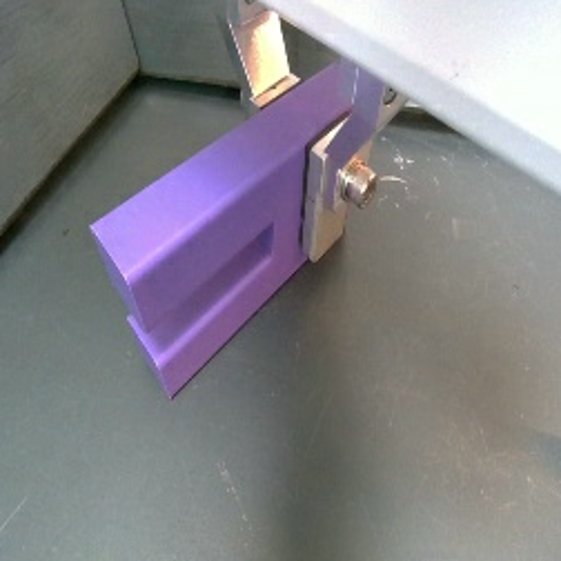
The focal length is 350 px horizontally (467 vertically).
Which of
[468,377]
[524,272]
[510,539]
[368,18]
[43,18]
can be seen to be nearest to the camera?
[368,18]

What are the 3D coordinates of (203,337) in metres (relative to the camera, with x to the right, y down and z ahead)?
(-0.029, 0.016, 0.133)

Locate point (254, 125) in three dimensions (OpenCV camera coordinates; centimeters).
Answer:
(-0.9, -4.3, 12.9)

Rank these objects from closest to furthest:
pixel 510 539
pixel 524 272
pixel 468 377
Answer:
pixel 510 539, pixel 468 377, pixel 524 272

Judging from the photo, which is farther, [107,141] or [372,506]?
[107,141]

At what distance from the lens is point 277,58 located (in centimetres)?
15.3

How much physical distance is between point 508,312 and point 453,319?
0.023 meters

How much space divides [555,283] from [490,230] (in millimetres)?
31

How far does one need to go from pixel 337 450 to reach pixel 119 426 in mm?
75

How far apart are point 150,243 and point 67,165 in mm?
137

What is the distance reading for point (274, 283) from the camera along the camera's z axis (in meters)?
0.147

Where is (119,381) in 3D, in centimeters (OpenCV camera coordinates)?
(-6.0, 2.8, 12.7)

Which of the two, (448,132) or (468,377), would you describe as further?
(448,132)

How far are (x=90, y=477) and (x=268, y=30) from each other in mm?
144

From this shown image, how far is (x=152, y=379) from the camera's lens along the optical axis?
0.128m

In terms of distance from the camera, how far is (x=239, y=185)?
11.3 centimetres

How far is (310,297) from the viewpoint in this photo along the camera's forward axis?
147 mm

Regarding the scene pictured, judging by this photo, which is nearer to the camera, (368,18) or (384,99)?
(368,18)

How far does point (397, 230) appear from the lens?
0.167 meters

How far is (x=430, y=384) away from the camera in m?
0.125

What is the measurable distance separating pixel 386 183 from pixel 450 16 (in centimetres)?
12.5

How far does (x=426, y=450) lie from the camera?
113 millimetres

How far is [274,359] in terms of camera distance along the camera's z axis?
131 millimetres
